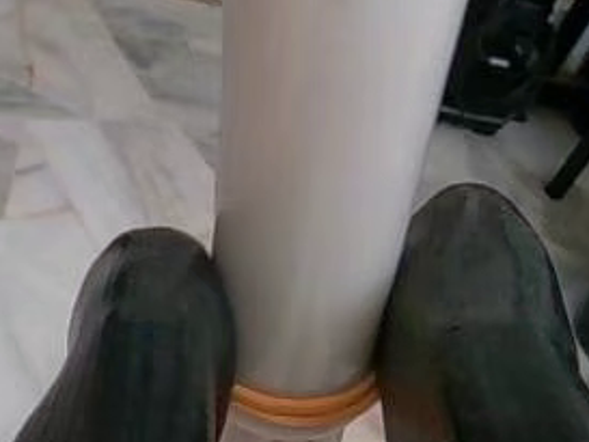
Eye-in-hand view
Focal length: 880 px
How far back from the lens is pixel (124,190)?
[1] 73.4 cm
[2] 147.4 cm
2
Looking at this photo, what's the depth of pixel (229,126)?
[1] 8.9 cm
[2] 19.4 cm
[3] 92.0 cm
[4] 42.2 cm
1
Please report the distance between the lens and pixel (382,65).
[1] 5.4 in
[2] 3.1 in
2
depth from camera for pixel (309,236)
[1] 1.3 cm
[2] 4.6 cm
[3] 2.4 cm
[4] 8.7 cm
4
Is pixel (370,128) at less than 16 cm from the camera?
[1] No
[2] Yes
2
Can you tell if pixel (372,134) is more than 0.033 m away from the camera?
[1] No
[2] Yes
2
